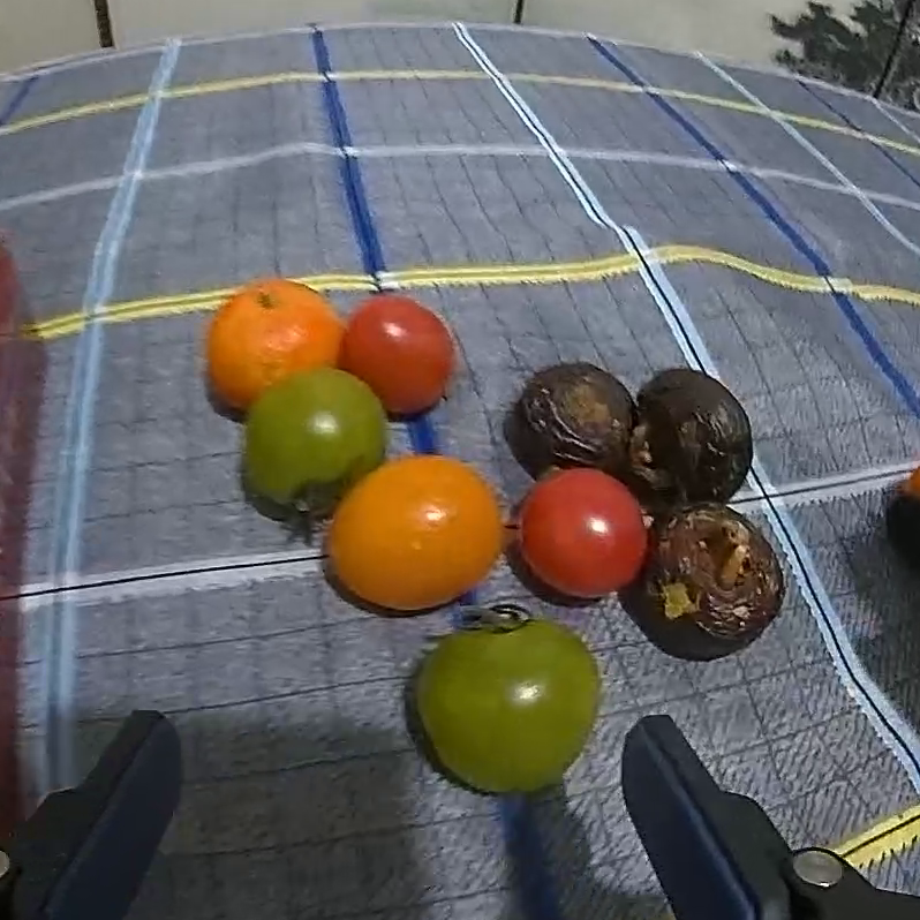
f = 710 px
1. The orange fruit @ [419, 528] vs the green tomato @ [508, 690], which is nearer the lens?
The green tomato.
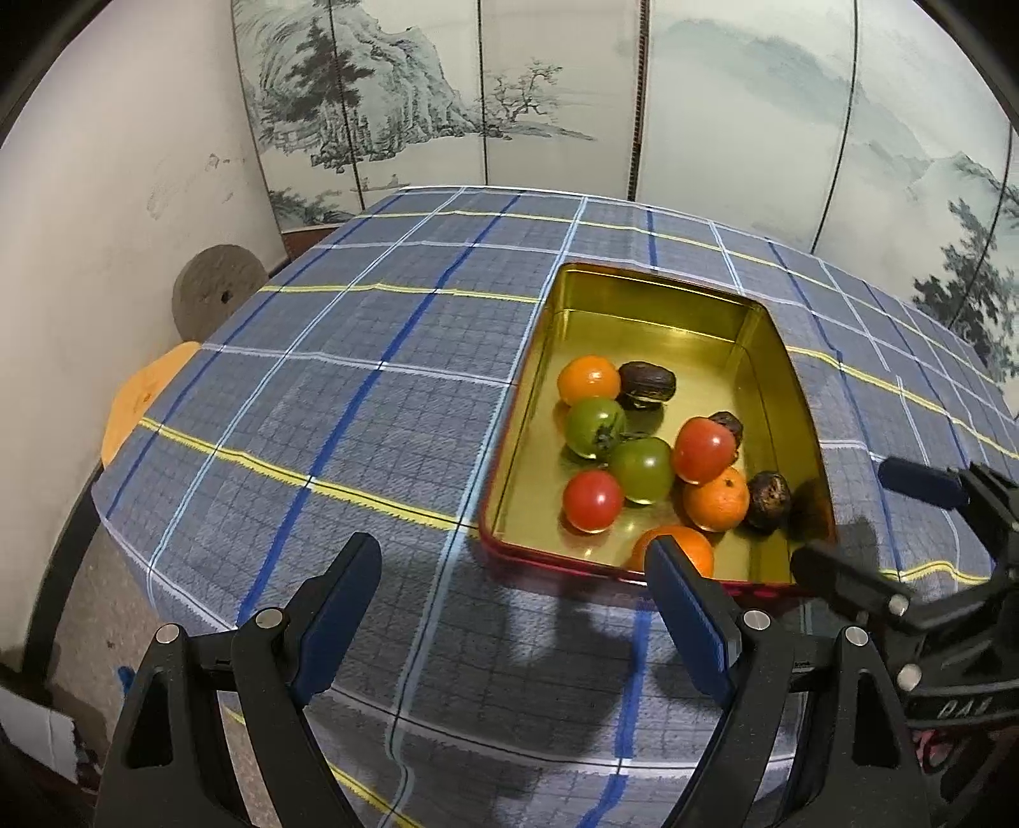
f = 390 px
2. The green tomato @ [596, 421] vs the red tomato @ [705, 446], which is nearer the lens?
The red tomato.
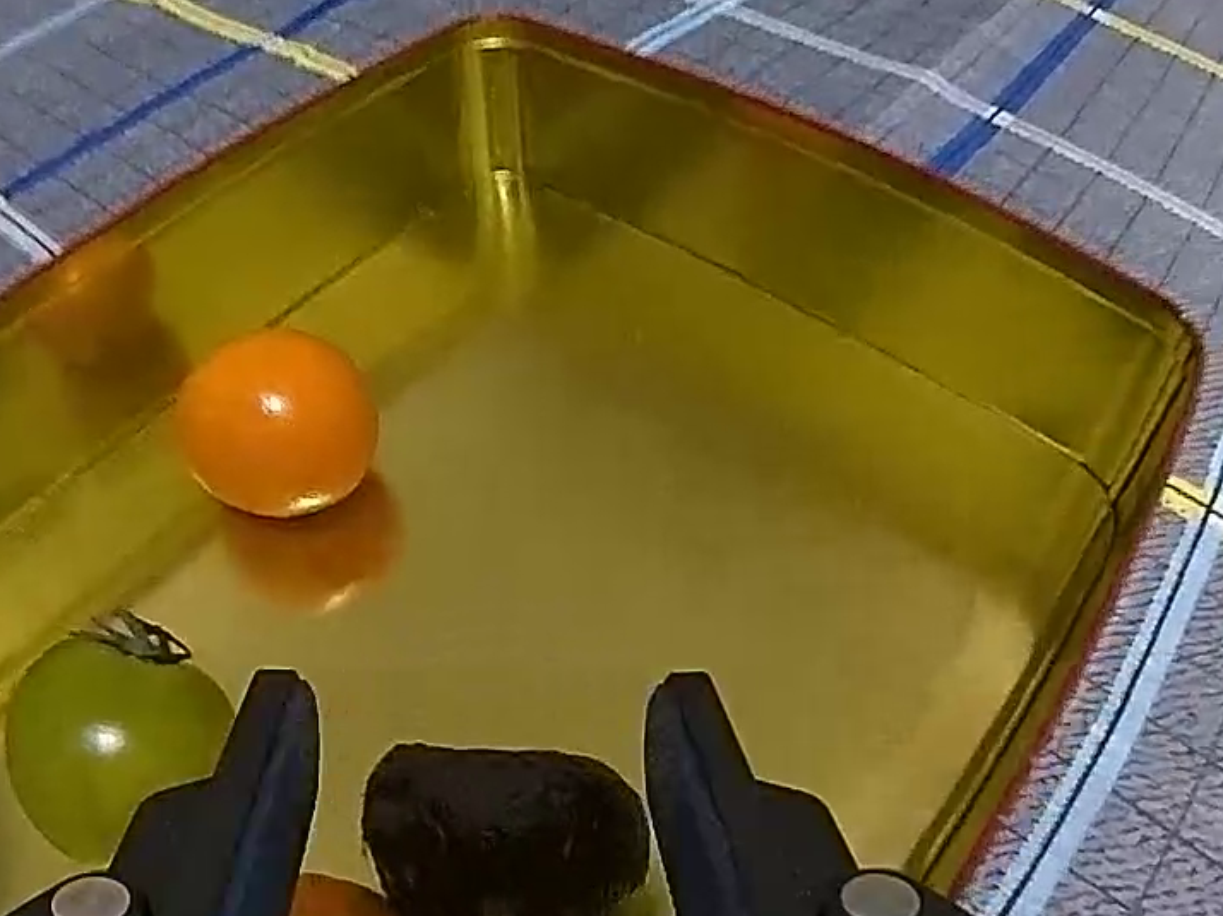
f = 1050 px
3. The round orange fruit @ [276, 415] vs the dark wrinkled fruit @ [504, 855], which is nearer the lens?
The dark wrinkled fruit.
